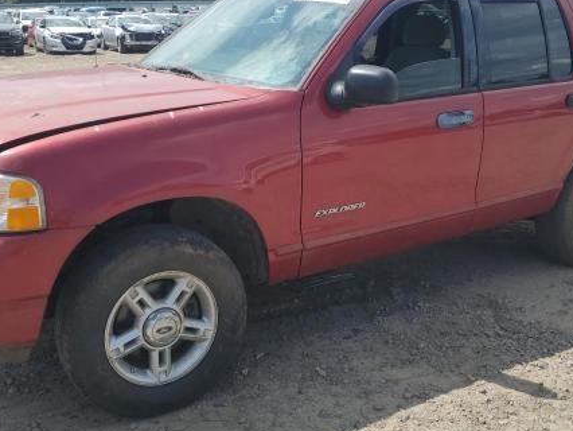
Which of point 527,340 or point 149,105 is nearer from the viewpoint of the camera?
point 149,105

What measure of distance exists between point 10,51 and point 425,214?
943 inches

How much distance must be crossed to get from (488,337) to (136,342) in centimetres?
200

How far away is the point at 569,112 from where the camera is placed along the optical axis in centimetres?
468

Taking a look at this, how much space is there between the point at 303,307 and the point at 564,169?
189cm

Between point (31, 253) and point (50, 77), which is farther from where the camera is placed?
point (50, 77)

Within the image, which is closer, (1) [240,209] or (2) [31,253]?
(2) [31,253]

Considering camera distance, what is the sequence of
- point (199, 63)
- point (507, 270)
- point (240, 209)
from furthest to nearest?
point (507, 270), point (199, 63), point (240, 209)

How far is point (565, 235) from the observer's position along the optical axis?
5.03 metres

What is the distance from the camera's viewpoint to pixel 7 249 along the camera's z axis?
2836mm

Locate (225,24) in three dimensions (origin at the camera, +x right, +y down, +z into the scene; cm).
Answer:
(-35, -110, 432)

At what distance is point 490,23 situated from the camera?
4333 millimetres

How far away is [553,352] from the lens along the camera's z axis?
404cm

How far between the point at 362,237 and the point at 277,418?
1.01 m

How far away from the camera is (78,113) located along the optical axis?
3161 millimetres

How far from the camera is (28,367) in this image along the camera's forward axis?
3.74 meters

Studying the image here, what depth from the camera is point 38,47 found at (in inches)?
1079

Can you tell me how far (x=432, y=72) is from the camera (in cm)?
407

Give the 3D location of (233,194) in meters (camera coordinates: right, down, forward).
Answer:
(-0.23, -0.09, 3.32)

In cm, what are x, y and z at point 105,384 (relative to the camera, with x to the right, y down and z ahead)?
(-75, 70, 316)

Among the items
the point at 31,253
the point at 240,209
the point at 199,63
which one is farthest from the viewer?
the point at 199,63

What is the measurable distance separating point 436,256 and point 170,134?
284 centimetres

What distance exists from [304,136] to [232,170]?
416 mm
